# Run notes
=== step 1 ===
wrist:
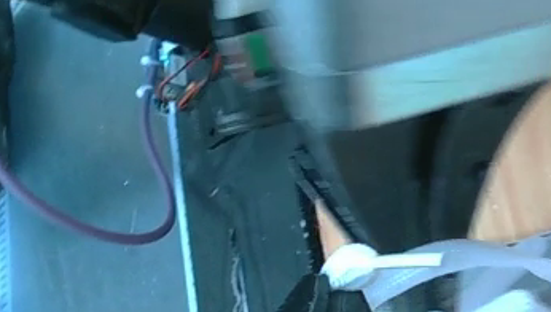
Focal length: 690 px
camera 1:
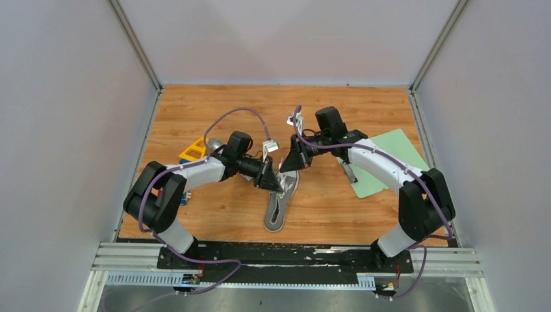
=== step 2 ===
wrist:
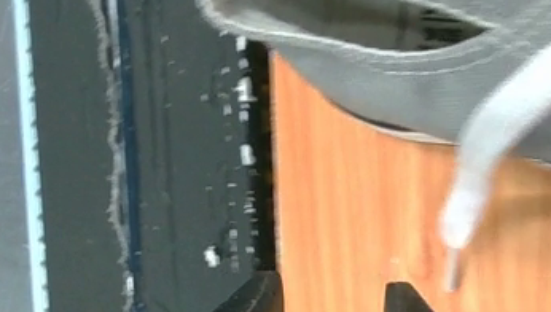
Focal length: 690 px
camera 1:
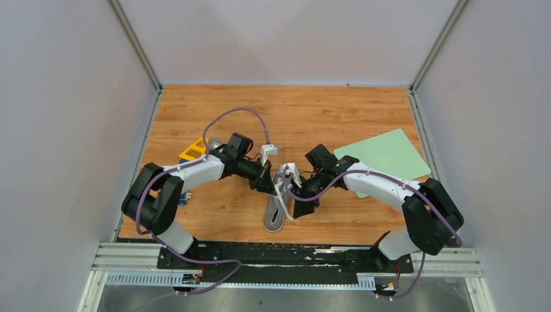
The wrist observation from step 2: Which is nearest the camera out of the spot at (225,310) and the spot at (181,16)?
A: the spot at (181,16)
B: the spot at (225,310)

B

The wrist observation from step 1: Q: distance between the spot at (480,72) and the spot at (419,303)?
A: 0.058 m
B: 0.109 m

B

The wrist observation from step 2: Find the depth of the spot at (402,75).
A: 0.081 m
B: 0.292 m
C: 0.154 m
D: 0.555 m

C

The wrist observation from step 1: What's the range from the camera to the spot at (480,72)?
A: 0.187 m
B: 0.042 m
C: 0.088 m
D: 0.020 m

C

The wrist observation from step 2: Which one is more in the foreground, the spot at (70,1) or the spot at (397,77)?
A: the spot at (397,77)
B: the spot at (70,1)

A

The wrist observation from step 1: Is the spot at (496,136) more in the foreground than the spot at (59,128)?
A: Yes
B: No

A

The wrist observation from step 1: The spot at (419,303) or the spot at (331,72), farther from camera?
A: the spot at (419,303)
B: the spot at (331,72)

A

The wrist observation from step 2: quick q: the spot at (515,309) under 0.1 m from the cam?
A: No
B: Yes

A

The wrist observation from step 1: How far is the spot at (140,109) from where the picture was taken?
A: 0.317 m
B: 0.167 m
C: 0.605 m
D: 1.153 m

C

